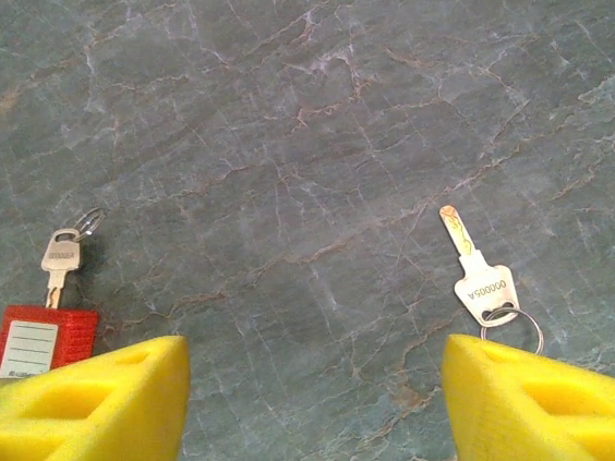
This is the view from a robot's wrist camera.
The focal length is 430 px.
Q: whats the distance to the key located at [61, 258] from the gripper fingers
Measure in mm.
A: ~175 mm.
